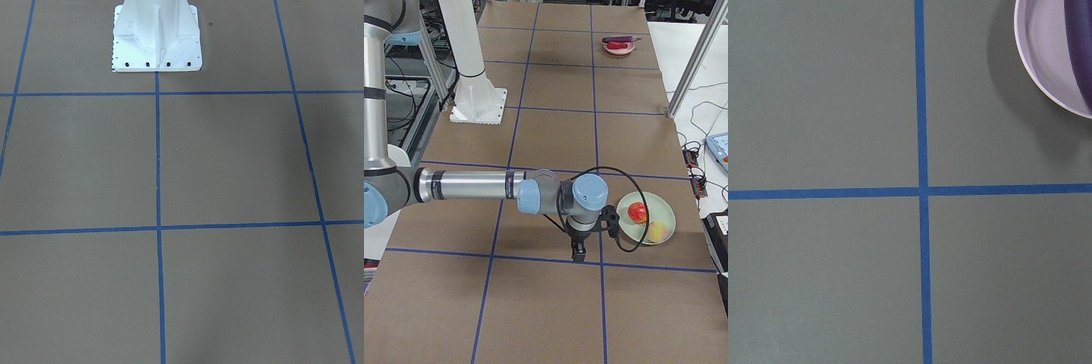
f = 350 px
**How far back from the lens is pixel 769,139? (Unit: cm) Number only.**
38.8

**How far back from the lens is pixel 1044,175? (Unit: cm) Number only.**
38.0

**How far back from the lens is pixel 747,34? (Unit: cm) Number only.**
38.6

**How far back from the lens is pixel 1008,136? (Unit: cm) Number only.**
38.0

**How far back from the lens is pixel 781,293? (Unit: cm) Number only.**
39.2

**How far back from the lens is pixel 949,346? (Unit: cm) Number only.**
38.8

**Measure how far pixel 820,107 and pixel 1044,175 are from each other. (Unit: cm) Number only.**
25.3

